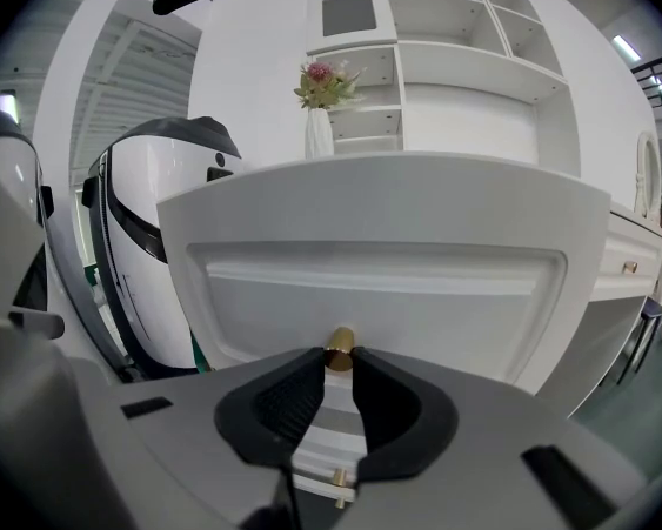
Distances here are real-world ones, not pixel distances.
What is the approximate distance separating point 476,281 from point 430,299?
0.032 meters

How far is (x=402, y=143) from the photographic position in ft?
1.407

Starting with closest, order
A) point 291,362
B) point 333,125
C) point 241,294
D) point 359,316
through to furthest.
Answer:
point 291,362, point 359,316, point 241,294, point 333,125

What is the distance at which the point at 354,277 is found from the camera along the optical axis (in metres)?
0.109

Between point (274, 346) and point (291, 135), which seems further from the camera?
point (291, 135)

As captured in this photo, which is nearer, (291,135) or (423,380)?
(423,380)

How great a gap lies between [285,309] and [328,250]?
5.5cm

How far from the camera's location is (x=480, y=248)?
82 mm

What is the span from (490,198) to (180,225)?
22.8cm

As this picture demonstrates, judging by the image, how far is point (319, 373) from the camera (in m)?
0.096

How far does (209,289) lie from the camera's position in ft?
0.468

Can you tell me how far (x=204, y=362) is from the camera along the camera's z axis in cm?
40.5

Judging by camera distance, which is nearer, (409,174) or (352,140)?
(409,174)

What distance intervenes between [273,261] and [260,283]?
2.0cm

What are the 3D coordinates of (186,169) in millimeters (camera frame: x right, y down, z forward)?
(-423, -275, 400)

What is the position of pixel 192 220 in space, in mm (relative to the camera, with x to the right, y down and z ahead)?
(-117, -37, 127)

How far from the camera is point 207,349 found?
166 mm

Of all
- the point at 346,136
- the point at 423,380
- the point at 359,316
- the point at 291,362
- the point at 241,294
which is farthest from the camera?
the point at 346,136

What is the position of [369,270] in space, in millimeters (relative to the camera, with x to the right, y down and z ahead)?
(24, 4, 107)

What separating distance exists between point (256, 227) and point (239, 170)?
71.5 centimetres

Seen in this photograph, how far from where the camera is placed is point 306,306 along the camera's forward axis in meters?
0.120

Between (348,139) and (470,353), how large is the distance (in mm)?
802

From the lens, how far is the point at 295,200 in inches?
4.01
